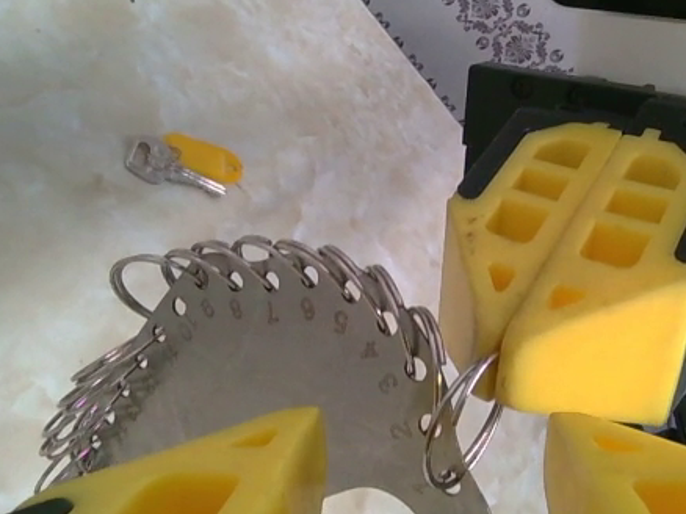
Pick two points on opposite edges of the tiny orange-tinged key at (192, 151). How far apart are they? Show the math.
Actual size ≈ 4.5 cm
Edge pixels: (165, 139), (242, 175)
Size in the image = √((242 - 165)² + (175 - 139)²) = 85 px
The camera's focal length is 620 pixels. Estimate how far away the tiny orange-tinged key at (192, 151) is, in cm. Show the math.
Depth = focal length · actual size / size in the image = 620 · 4.5 / 85 = 32.8 cm
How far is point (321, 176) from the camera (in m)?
0.41
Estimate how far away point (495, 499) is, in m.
0.38
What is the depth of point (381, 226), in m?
0.44
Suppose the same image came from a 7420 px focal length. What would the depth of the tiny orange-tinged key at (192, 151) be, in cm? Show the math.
Depth = focal length · actual size / size in the image = 7420 · 4.5 / 85 = 392.8 cm
